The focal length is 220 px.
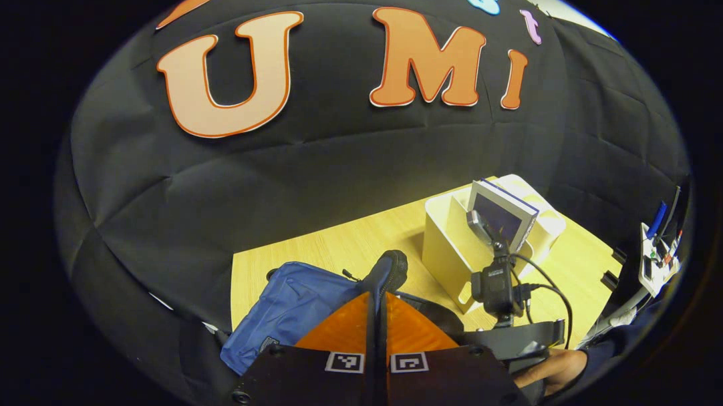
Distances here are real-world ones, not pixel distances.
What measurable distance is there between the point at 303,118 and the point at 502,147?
76.9cm

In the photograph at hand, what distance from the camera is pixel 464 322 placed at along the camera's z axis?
1.148ft

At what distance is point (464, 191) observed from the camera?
19.08 inches

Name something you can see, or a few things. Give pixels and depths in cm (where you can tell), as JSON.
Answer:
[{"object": "blue schoolbag", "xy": [285, 302]}, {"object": "cream bookshelf", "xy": [449, 246], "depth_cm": 39.0}]

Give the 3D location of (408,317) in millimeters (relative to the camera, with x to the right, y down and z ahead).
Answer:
(25, 71, 100)

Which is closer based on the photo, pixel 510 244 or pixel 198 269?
pixel 510 244

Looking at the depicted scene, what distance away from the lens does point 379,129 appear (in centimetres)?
50.4

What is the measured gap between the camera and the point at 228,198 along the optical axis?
48.6 cm

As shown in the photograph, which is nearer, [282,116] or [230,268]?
[282,116]

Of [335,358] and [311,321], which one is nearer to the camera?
[335,358]

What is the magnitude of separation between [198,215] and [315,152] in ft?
1.271

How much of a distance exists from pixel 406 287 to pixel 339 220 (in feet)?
1.068

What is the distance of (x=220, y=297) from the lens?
24.19 inches

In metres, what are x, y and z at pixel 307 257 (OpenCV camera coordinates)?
(-0.159, 0.180, 0.594)

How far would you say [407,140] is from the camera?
558mm

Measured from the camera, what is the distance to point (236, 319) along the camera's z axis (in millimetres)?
414

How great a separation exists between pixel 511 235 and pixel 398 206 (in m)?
0.439

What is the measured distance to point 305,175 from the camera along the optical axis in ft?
1.758
